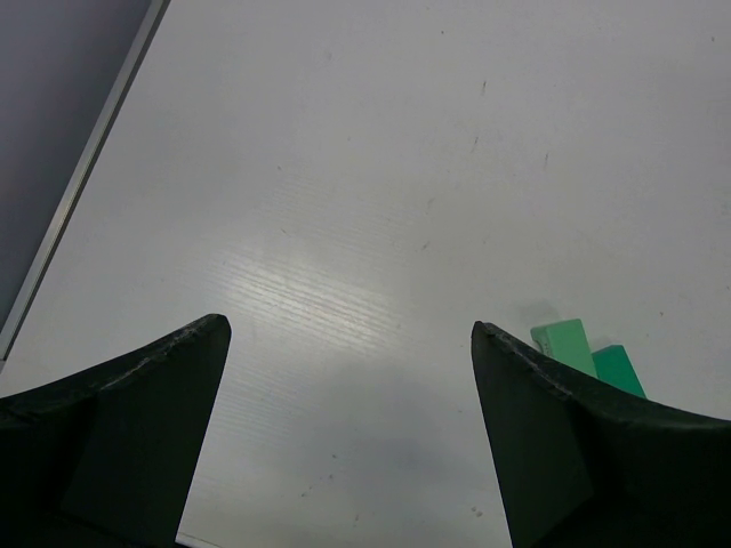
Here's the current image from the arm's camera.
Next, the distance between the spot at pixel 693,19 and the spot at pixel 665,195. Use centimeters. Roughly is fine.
About 18 cm.

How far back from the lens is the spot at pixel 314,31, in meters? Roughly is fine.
It's about 0.40 m away.

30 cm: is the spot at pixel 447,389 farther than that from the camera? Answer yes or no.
yes

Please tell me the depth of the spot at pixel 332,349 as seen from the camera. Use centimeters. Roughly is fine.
Close to 36 cm.

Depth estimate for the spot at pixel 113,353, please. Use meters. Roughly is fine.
It's roughly 0.35 m from the lens.

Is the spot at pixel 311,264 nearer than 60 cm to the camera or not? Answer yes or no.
yes

